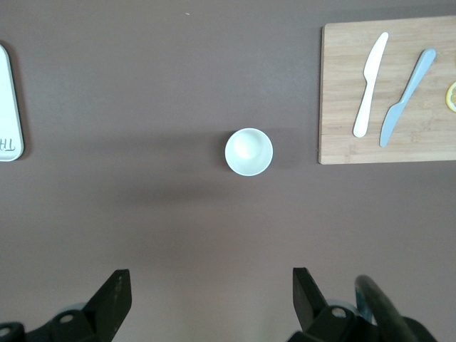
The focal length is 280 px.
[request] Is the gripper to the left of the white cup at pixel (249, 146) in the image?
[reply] Yes.
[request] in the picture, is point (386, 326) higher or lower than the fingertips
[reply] Lower.
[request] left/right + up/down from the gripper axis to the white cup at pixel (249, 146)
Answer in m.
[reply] Right: 0.051 meters / up: 0.066 meters.
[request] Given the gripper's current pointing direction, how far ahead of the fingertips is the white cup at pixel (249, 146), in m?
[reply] 0.355 meters.
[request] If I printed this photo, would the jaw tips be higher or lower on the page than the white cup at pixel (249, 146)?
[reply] Lower.
